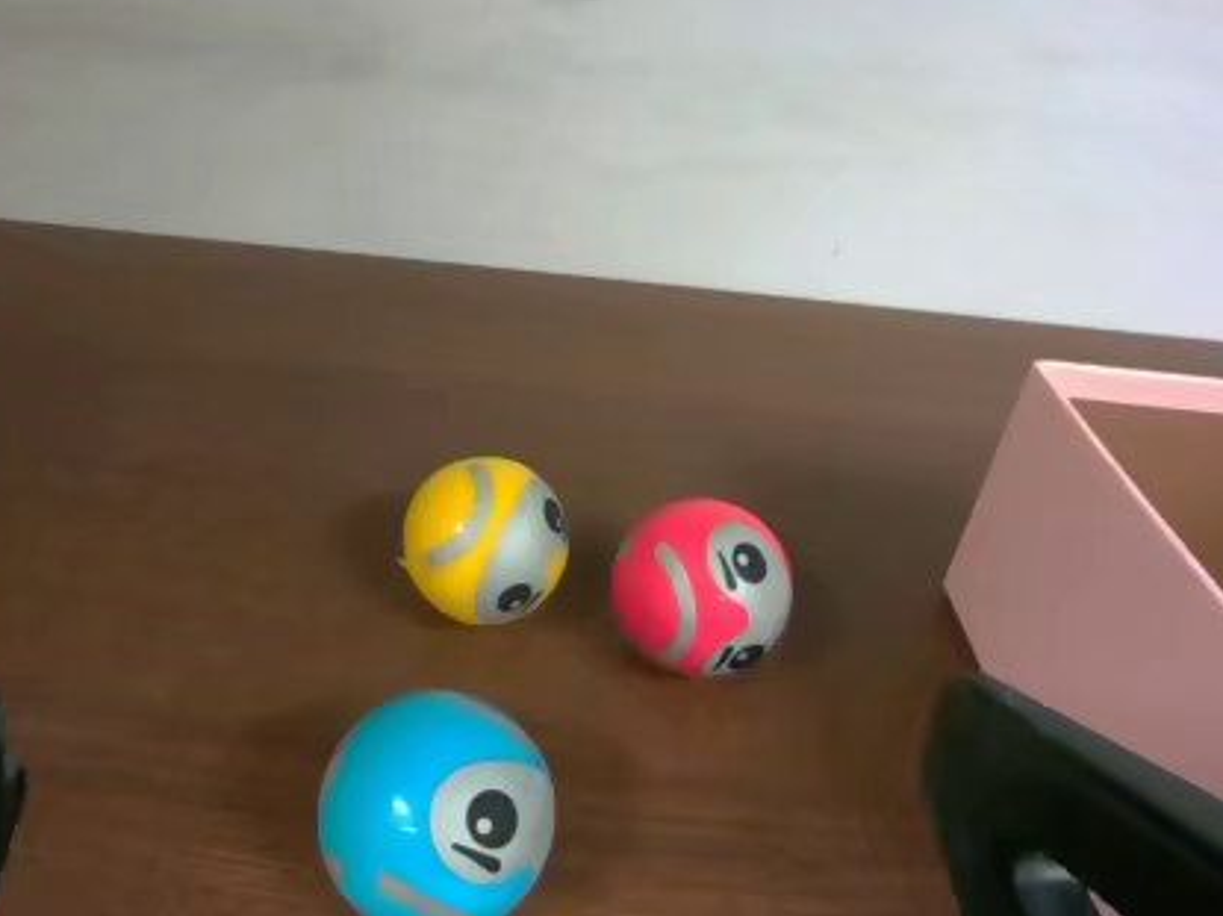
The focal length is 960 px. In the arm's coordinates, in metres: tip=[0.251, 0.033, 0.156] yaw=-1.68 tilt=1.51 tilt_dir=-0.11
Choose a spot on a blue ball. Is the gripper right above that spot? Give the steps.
Blue ball: pixel (440, 802)
Spot straight below the gripper: below the picture
Offset right in the picture ≈ -0.002 m
Offset up in the picture ≈ 0.078 m
Picture right, in the arm's axes = (cos(yaw), sin(yaw)) = (cos(-1.68), sin(-1.68)) = (-0.109, -0.994)
Picture up, in the arm's axes = (-sin(yaw), cos(yaw)) = (0.994, -0.109)
Move = offset right × picture right + offset up × picture up = -0.002 × (-0.109, -0.994) + 0.078 × (0.994, -0.109) = (0.078, -0.007) m
Target = tip + move = (0.251, 0.033) + (0.078, -0.007) = (0.329, 0.026) m
Distance to move = √(0.078² + (-0.007)²) = 0.078 m
Lined up (within 0.02 m)? 0.078 ≥ 0.02, so no
